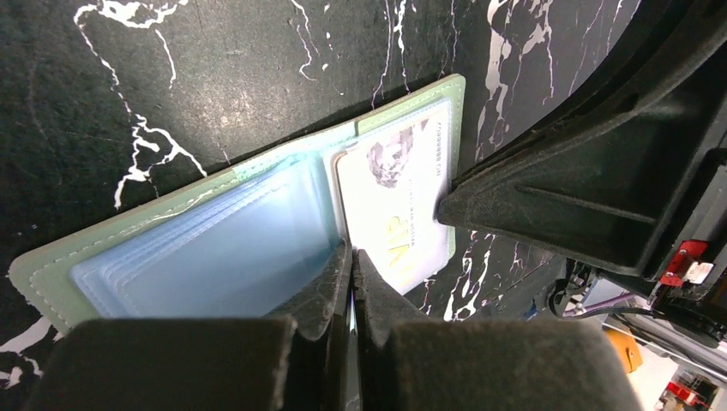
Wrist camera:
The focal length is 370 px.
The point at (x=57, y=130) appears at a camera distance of 8 cm.
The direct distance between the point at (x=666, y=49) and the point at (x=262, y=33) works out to 13 cm.
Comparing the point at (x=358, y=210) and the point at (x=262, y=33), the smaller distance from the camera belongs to the point at (x=262, y=33).
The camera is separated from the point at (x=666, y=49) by 12 cm.
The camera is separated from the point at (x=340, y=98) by 13 cm.
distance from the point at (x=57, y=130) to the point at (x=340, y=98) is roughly 8 cm
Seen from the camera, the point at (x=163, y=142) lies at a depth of 10 cm.
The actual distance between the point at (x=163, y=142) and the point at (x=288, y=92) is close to 4 cm.
